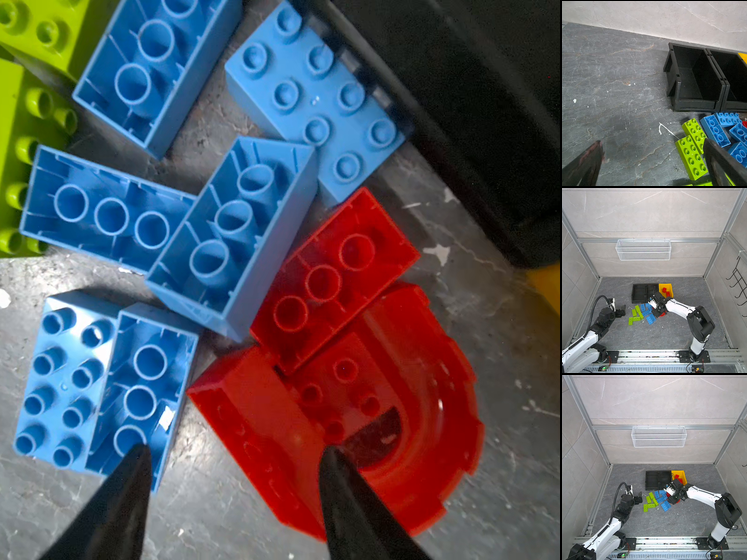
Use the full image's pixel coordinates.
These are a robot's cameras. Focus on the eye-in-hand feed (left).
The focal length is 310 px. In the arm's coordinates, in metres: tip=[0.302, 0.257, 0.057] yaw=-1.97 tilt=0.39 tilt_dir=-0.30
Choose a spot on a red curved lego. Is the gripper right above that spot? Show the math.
Red curved lego: at (413, 412)
Spot straight below the gripper: (234, 425)
Offset right in the image: about 0.073 m
Offset up in the image: about -0.003 m
Image right, in the arm's axes = (cos(yaw), sin(yaw)) = (cos(-1.97), sin(-1.97)) = (-0.389, -0.921)
Image up, in the arm's axes = (-sin(yaw), cos(yaw)) = (0.921, -0.389)
Move = offset right * image right + offset up * image up = 0.073 * (-0.389, -0.921) + (-0.003) * (0.921, -0.389) = (-0.031, -0.066) m
New position = tip + move = (0.302, 0.257) + (-0.031, -0.066) = (0.271, 0.191) m
Distance to move = sqrt((-0.031)^2 + (-0.066)^2) = 0.073 m
Lined up (within 0.02 m)? 0.073 >= 0.02, so no
